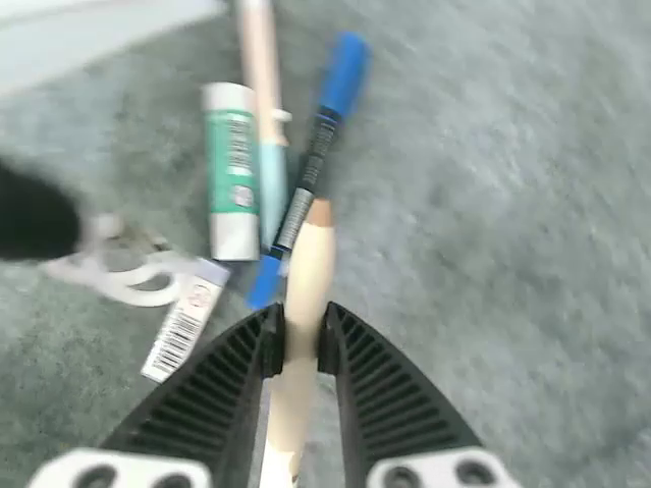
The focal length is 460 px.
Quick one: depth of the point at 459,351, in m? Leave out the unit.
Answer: 0.223
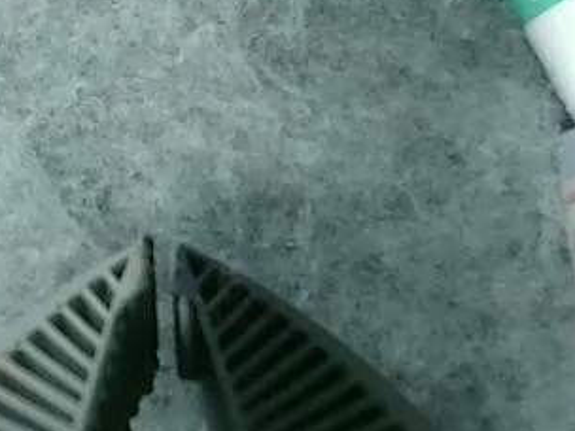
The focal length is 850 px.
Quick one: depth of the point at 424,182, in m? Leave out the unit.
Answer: 0.162
